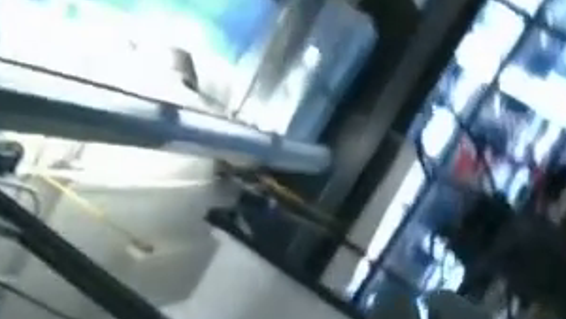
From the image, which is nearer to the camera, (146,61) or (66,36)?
(66,36)

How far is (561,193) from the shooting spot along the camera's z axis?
1.996 feet

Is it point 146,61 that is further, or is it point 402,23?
point 402,23

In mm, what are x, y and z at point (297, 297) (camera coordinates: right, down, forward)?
(98, 878, 3904)

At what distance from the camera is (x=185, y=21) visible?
323.0 centimetres

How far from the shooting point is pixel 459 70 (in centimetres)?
398.8

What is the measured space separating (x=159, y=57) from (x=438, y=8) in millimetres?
1817

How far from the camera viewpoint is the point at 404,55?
4.015 meters

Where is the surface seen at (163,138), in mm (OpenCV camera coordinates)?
(-574, -95, 3178)

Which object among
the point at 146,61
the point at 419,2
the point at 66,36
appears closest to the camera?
the point at 66,36

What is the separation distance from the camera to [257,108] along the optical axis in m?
3.787

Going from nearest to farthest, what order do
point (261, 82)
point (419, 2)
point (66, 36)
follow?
point (66, 36), point (261, 82), point (419, 2)

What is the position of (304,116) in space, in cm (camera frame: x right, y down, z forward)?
(15.4, -27.4, 402.5)

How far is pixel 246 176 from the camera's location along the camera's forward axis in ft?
13.421

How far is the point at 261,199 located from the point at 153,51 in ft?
4.328

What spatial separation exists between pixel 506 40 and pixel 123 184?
101.13 inches

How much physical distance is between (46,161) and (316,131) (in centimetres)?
167.9

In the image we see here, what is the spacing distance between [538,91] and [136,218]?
2645 millimetres

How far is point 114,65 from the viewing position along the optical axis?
3.106 meters

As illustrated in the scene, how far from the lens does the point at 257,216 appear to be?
412.6 cm

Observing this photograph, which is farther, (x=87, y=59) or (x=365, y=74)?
(x=365, y=74)

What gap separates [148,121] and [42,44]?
53.4cm

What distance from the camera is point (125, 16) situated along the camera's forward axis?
118.63 inches
